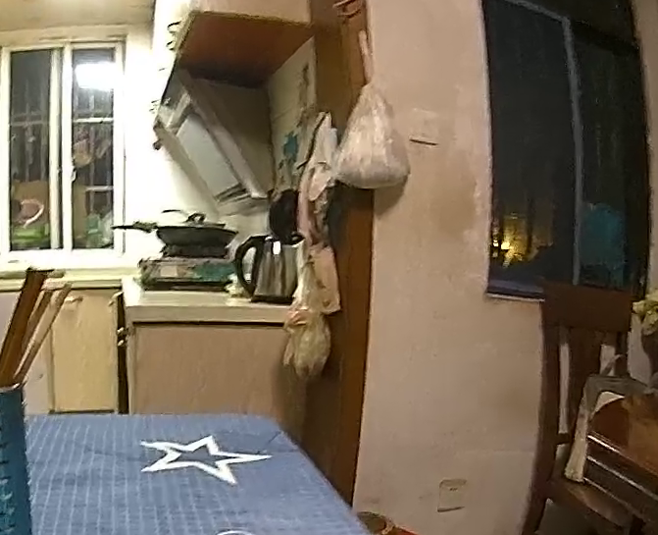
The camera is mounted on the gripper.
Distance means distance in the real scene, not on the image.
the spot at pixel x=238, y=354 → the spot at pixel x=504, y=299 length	0.78 metres.
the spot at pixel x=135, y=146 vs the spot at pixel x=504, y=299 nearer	The spot at pixel x=504, y=299.
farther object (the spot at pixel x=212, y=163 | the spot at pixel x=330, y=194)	The spot at pixel x=212, y=163.
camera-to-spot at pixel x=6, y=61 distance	3.21 metres.
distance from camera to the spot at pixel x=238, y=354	1.69 metres.
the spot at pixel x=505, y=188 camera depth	1.71 metres.
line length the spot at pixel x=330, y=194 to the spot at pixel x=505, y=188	0.53 metres.
